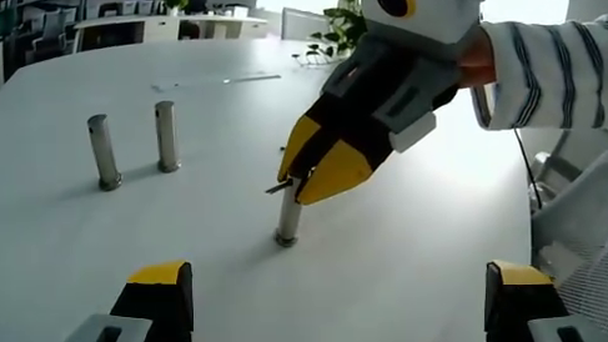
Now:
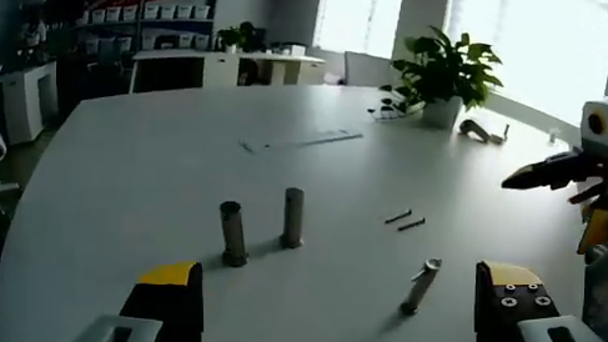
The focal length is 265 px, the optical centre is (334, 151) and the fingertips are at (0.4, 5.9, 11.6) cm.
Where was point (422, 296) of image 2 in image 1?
[296, 220]
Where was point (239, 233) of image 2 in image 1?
[107, 150]
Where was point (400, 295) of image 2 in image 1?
[278, 221]
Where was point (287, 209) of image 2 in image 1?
[158, 126]
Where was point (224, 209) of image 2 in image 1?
[90, 123]
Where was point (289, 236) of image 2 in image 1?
[163, 159]
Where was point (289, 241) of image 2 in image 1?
[164, 164]
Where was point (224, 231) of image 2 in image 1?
[94, 151]
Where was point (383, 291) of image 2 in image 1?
[256, 216]
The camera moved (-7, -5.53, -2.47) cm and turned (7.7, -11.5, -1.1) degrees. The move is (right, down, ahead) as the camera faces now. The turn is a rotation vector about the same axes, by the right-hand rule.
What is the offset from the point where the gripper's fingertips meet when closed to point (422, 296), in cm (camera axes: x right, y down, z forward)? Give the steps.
In image 1: (296, 220)
Lens distortion: too large to triangulate
Depth by eye ≈ 19.7 cm
Right of the camera ≈ 7.7 cm
Down from the camera ≈ 12.7 cm
From the fingertips = (right, down, depth) - fingertips = (7.7, 12.7, 19.7) - (0.4, 5.9, 11.6) = (7.3, 6.8, 8.1) cm
Would the fingertips close on that exact spot? no
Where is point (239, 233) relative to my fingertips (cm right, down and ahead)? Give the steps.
In image 1: (107, 150)
Lens distortion: too large to triangulate
Depth by eye ≈ 22.1 cm
Right of the camera ≈ -8.6 cm
Down from the camera ≈ 7.5 cm
From the fingertips = (right, down, depth) - fingertips = (-8.6, 7.5, 22.1) - (0.4, 5.9, 11.6) = (-9.0, 1.6, 10.5) cm
Would the fingertips close on that exact spot? no
